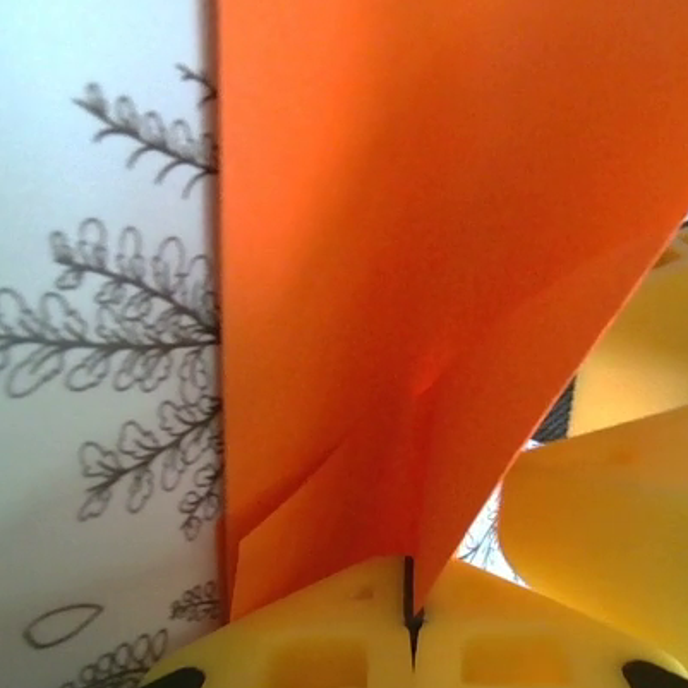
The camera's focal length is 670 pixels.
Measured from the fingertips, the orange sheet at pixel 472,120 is 63 mm away.
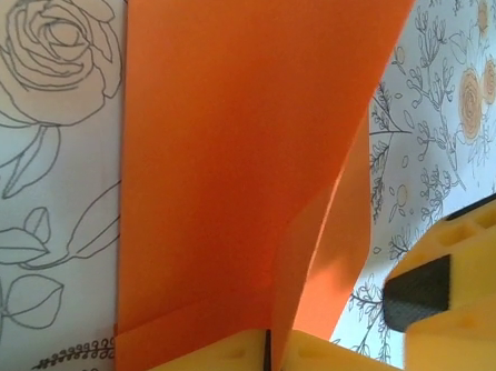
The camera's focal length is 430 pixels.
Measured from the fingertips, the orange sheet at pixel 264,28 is 71 mm away.
